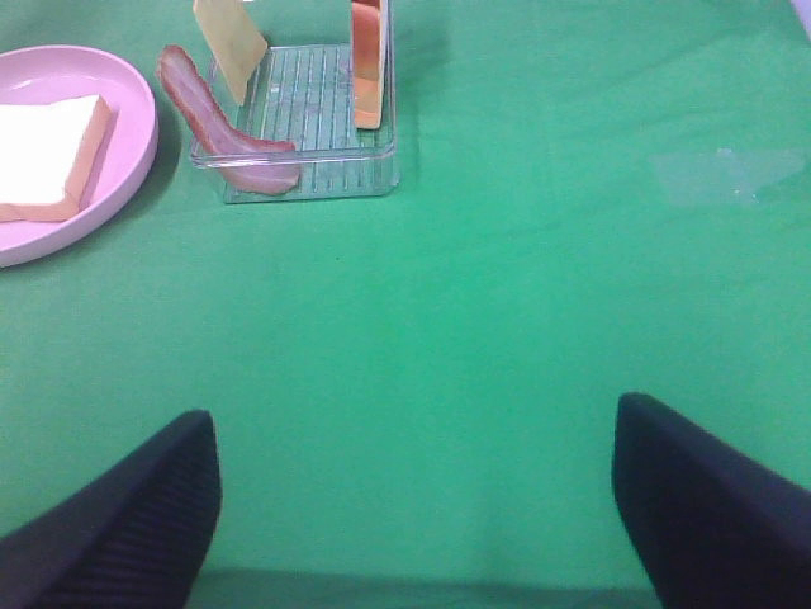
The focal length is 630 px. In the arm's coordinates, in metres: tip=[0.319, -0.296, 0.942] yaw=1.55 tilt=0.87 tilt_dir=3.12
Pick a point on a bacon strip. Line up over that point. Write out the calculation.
Bacon strip: at (179, 76)
Going straight down, the gripper lands at: (393, 558)
Offset right in the picture ≈ -0.129 m
Offset up in the picture ≈ 0.262 m
Picture right, in the arm's axes = (cos(yaw), sin(yaw)) = (cos(1.55), sin(1.55)) = (0.021, 1.000)
Picture up, in the arm's axes = (-sin(yaw), cos(yaw)) = (-1.000, 0.021)
Move = offset right × picture right + offset up × picture up = -0.129 × (0.021, 1.000) + 0.262 × (-1.000, 0.021) = (-0.265, -0.123) m
Target = tip + move = (0.319, -0.296) + (-0.265, -0.123) = (0.054, -0.419) m
Distance to move = √((-0.265)² + (-0.123)²) = 0.292 m
Already lined up (within 0.02 m)? 0.292 ≥ 0.02, so no
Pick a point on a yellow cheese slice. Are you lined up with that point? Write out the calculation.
Yellow cheese slice: at (237, 45)
Going straight down, the gripper lands at: (393, 558)
Offset right in the picture ≈ -0.117 m
Offset up in the picture ≈ 0.356 m
Picture right, in the arm's axes = (cos(yaw), sin(yaw)) = (cos(1.55), sin(1.55)) = (0.021, 1.000)
Picture up, in the arm's axes = (-sin(yaw), cos(yaw)) = (-1.000, 0.021)
Move = offset right × picture right + offset up × picture up = -0.117 × (0.021, 1.000) + 0.356 × (-1.000, 0.021) = (-0.358, -0.110) m
Target = tip + move = (0.319, -0.296) + (-0.358, -0.110) = (-0.039, -0.406) m
Distance to move = √((-0.358)² + (-0.110)²) = 0.375 m
Lined up (within 0.02 m)? 0.375 ≥ 0.02, so no
